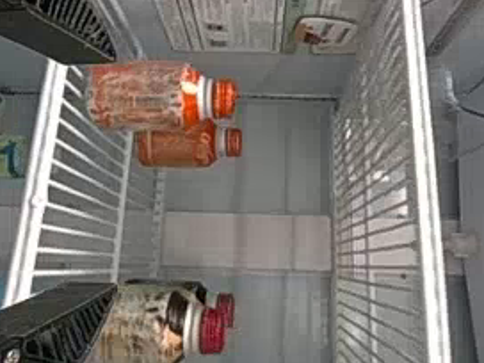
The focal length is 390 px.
> If this photo were printed as a transparency, would the bottle at 145,95 appear on the right or left when viewed face-up?
[A] left [B] right
A
> Which side of the image, left or right, is nearer to the bottle at 145,95?
[A] right [B] left
B
